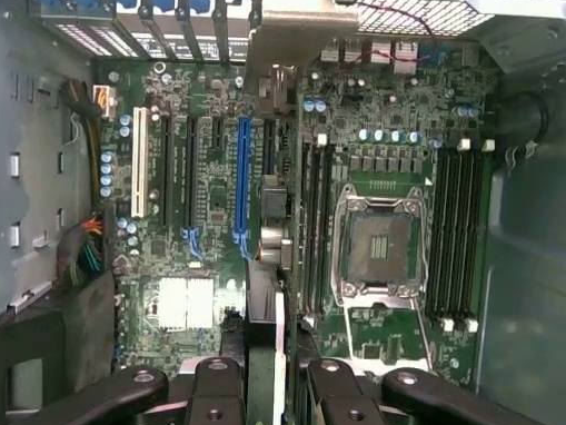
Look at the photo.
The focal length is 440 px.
From the image, the width of the cpu socket is estimated at eight centimetres.
